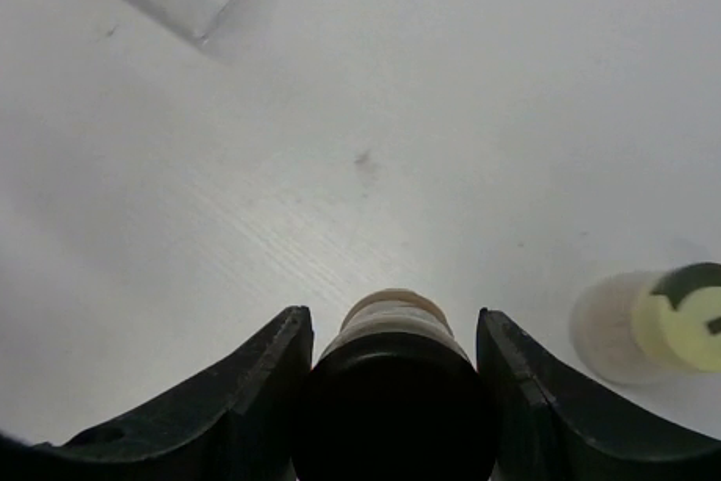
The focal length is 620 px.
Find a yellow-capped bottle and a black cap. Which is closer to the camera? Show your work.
Yellow-capped bottle: pixel (681, 323), depth ~ 26.0 cm
Black cap: pixel (395, 431), depth ~ 11.4 cm
Depths: 11.4 < 26.0
Answer: black cap
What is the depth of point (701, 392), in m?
0.357
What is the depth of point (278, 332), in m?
0.122
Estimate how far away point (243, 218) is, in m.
0.378
